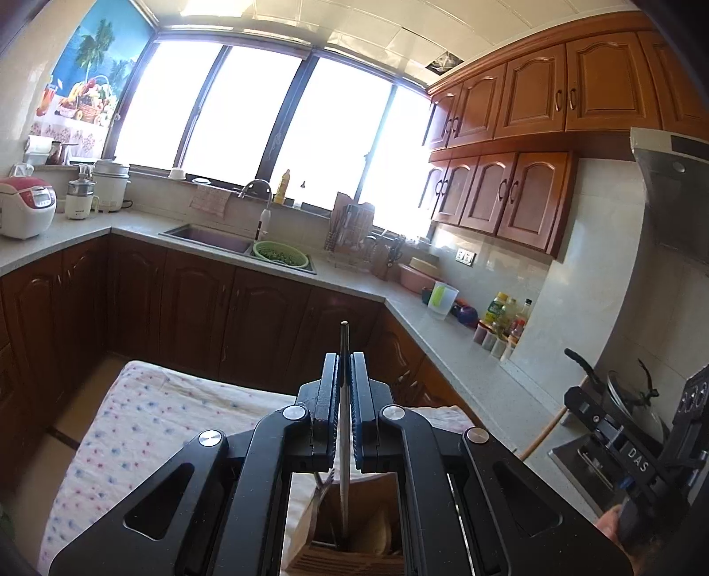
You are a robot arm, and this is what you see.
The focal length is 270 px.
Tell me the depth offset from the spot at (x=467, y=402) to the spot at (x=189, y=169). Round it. approx. 1.0 meters
